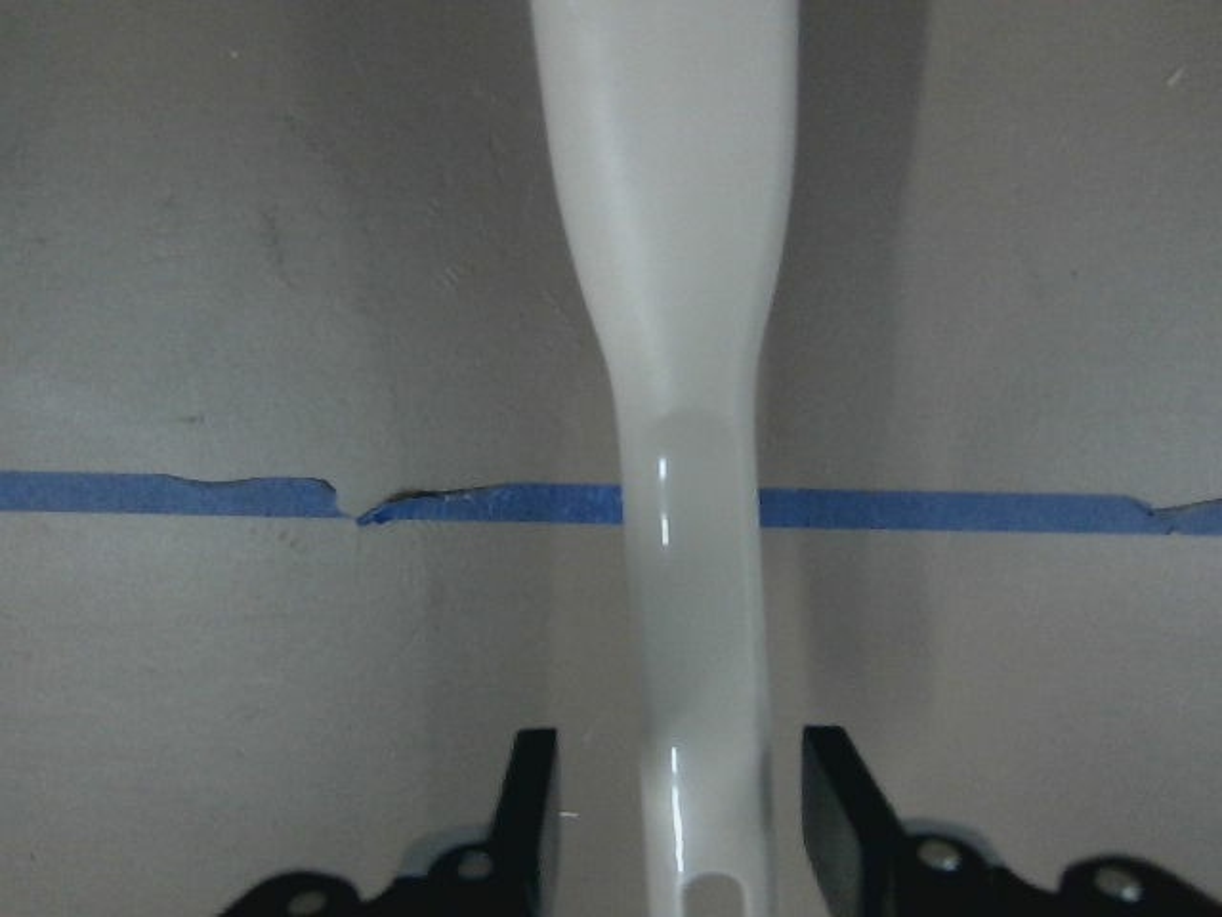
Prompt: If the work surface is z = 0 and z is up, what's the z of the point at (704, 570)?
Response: Its height is 0.061 meters.

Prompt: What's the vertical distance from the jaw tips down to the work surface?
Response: The tips are 0.063 meters up.

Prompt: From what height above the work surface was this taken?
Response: The camera is at 0.194 meters.

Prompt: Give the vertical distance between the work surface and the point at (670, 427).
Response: It's 0.056 meters up.

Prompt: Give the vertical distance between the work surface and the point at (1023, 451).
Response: It's 0.000 meters up.

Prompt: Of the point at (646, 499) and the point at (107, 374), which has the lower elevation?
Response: It's the point at (107, 374).

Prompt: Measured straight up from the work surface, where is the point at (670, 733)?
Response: Its height is 0.066 meters.

